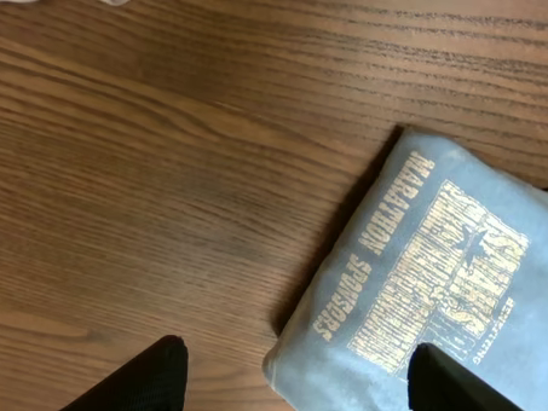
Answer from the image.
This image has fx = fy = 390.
**Question:** Say the depth of the blue cloth @ (482, 266).
**Answer:** 18.4 centimetres

**Question:** sideways offset the blue cloth @ (482, 266) vs gripper
**Answer:** right: 8.5 centimetres

